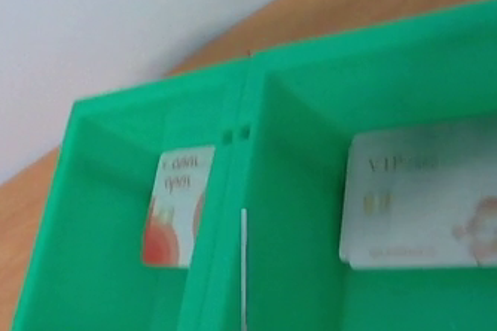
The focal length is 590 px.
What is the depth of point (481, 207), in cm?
21.6
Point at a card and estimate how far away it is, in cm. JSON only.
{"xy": [176, 205], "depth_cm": 31.3}
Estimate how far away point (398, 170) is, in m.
0.243
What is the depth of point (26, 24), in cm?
35.7
